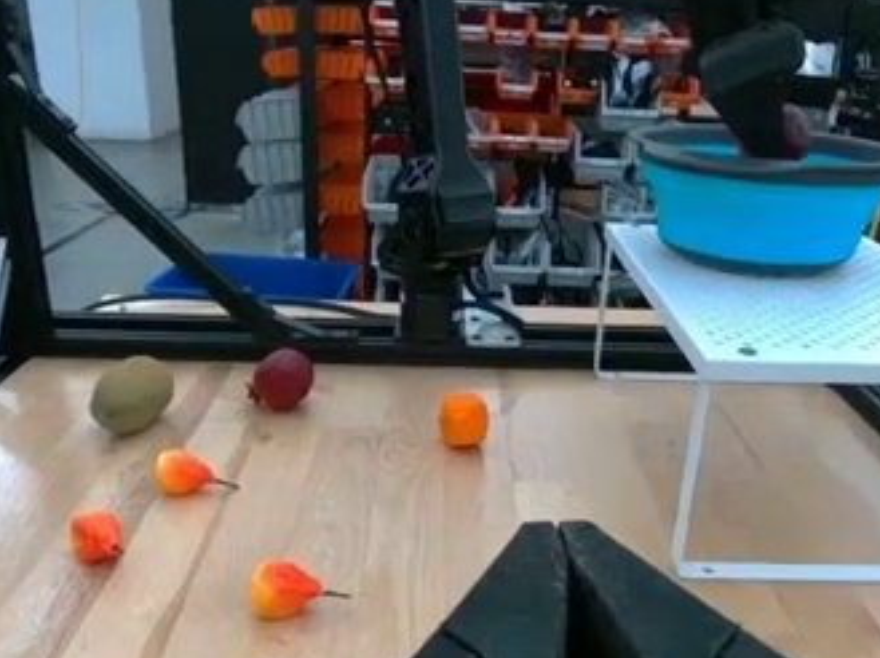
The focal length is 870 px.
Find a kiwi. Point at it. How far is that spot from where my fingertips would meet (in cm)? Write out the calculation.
Where the fingertips would meet: at (553, 557), depth ≈ 10.9 cm
Kiwi: at (135, 386), depth ≈ 63.5 cm
Ahead = object depth − fingertip depth = 63.5 − 10.9 = 52.6 cm
Right of the fingertips ≈ -25.7 cm
Down from the fingertips ≈ -3.6 cm
Total distance = √(ahead² + right² + down²) = √(52.6² + (-25.7)² + (-3.6)²) = 58.7 cm
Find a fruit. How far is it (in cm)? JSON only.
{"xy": [284, 375], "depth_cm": 67.5}
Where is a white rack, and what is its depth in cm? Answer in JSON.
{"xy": [873, 322], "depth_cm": 50.6}
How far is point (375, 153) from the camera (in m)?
2.643
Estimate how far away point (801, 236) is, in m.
0.560
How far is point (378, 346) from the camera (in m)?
0.777
